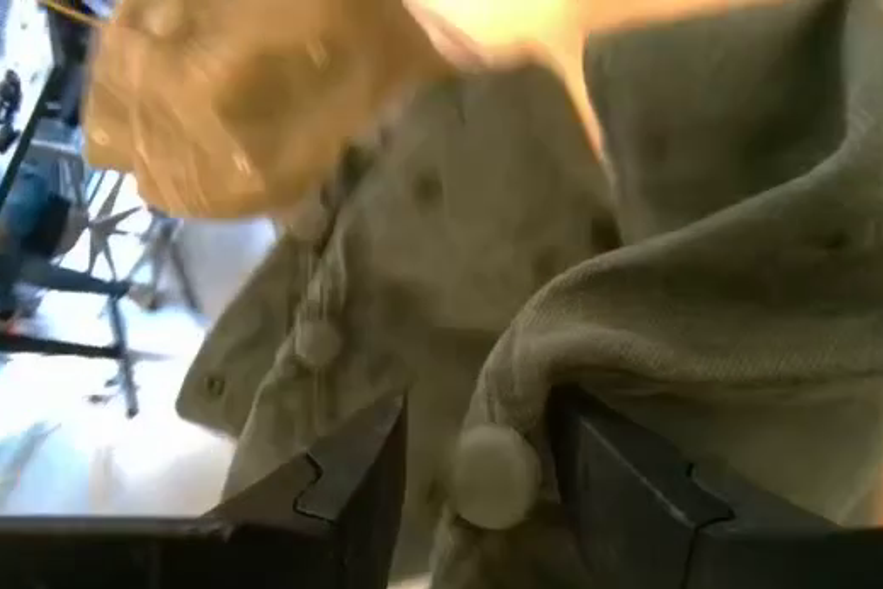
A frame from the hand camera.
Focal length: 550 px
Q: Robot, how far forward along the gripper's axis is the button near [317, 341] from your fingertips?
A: 6.8 cm
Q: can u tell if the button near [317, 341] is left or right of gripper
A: Left
